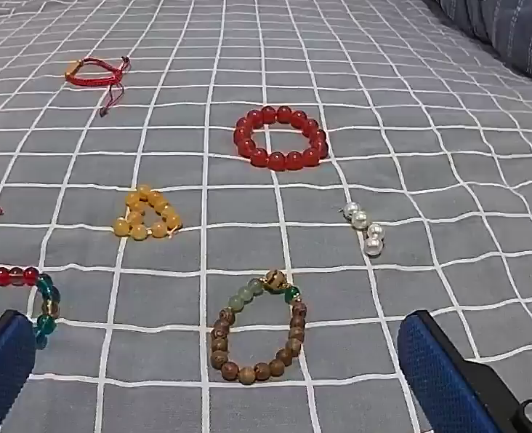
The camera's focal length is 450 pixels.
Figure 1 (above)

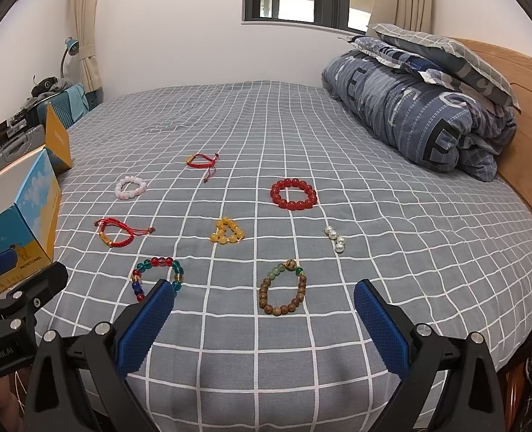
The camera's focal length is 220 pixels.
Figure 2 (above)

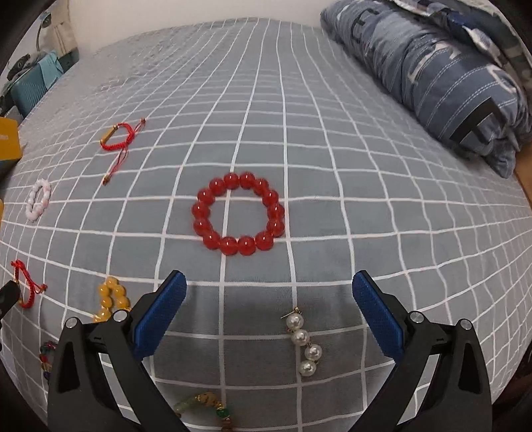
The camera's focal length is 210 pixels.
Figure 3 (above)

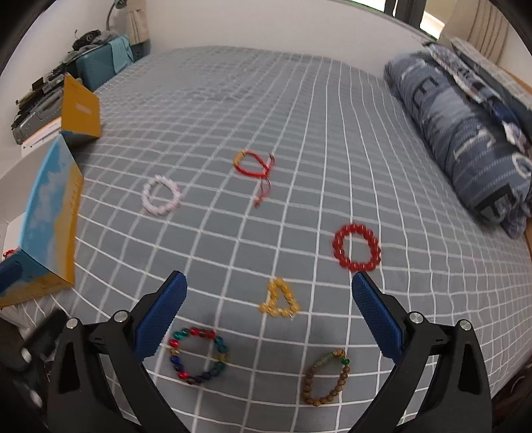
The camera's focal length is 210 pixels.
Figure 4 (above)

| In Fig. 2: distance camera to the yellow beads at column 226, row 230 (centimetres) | 29 |
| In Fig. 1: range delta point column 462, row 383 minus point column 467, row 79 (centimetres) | -39 |
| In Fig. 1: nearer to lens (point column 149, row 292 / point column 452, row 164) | point column 149, row 292 |
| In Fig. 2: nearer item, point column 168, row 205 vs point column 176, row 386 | point column 176, row 386 |
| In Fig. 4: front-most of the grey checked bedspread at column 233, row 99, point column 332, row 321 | point column 332, row 321 |
